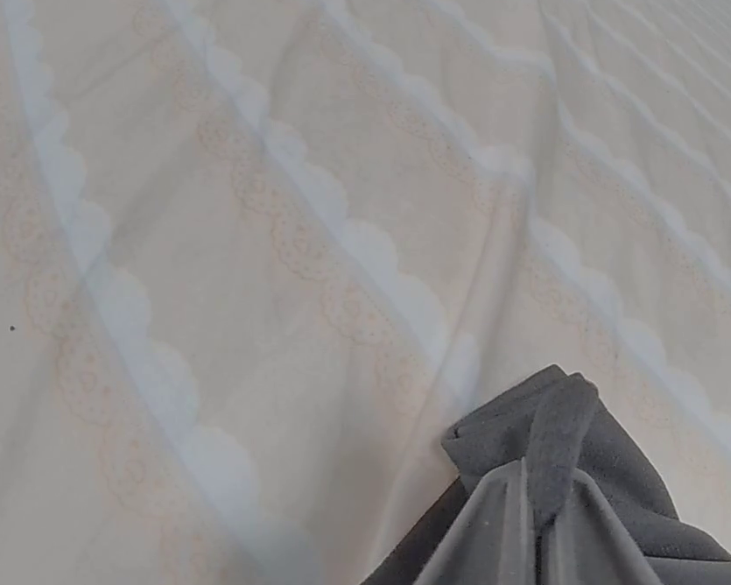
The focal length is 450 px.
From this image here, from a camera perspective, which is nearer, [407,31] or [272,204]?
[272,204]

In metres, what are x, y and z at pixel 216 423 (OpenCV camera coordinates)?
(-0.043, 0.036, 0.131)

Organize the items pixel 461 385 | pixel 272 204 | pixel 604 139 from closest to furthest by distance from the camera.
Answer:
1. pixel 461 385
2. pixel 272 204
3. pixel 604 139

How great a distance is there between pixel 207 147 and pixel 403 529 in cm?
14.6

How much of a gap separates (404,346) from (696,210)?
0.188 metres

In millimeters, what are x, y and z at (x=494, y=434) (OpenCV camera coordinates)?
(36, 43, 129)

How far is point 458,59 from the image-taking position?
0.750ft

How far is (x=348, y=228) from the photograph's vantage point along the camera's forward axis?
167 mm

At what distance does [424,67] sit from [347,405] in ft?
0.567

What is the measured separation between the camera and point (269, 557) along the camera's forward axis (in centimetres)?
11.7

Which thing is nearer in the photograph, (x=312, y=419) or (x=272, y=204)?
(x=312, y=419)

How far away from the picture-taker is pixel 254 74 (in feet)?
0.642

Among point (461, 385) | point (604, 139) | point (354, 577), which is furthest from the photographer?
point (604, 139)

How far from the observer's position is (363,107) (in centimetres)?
19.8

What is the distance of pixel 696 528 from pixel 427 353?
0.374ft

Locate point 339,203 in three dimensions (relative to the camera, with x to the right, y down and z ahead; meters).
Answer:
(-0.010, -0.032, 0.171)

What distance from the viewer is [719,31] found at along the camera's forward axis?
37.8cm

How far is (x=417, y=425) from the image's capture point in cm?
13.7

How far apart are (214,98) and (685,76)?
0.352 metres

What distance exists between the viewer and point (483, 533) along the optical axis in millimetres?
70

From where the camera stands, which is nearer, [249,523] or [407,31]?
[249,523]

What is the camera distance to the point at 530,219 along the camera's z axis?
0.181m

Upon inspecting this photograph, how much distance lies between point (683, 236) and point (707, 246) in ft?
0.060
